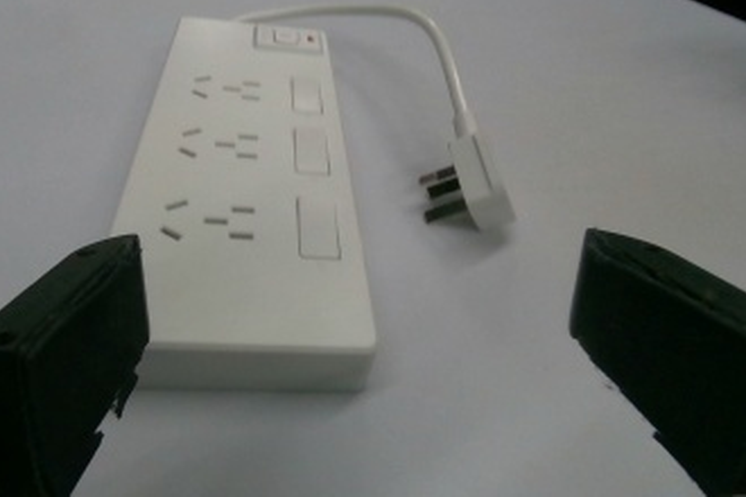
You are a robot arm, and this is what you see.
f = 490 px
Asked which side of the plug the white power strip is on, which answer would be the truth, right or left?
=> left
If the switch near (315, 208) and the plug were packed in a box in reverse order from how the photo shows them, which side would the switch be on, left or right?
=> right
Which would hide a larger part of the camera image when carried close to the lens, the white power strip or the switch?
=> the white power strip
